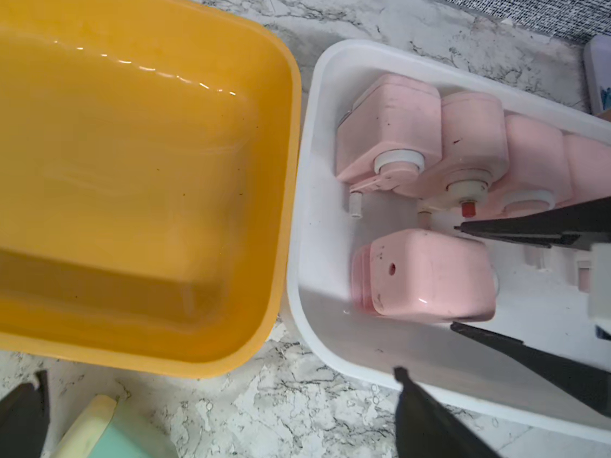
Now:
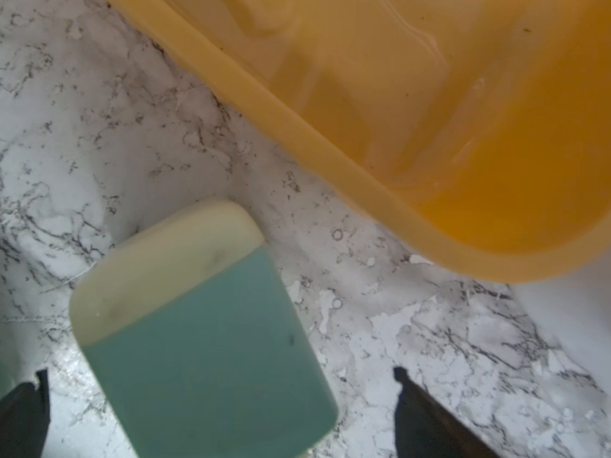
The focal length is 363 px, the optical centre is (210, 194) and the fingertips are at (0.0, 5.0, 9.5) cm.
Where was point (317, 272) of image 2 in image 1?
[188, 394]
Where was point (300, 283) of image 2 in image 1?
[181, 407]
